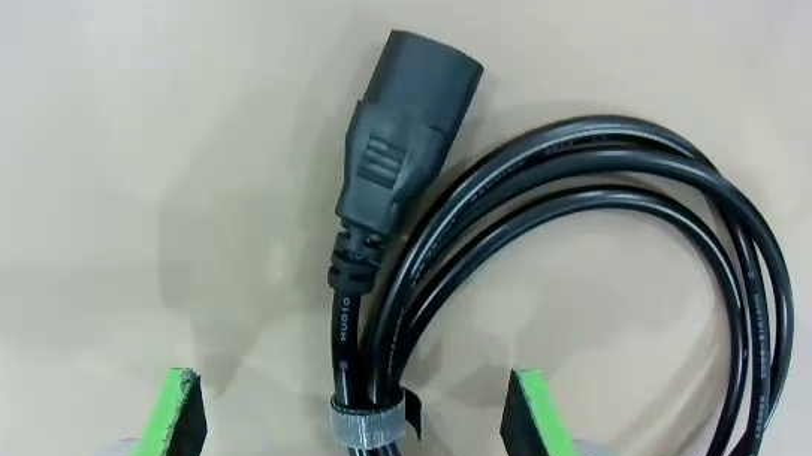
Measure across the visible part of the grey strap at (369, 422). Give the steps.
Physical size ≈ 1.8 cm
Edges: (331, 425), (404, 421)
Size in the image = √((404 - 331)² + (425 - 421)²) = 73 px
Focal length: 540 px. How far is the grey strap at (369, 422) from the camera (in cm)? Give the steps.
Distance from the camera = focal length · physical size / size in the image = 540 · 1.8 / 73 = 13.3 cm
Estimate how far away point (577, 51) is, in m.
0.121
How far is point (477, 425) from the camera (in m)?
0.153
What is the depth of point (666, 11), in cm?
11.5
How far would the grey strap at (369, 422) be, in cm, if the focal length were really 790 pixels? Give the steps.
Distance from the camera = focal length · physical size / size in the image = 790 · 1.8 / 73 = 19.5 cm
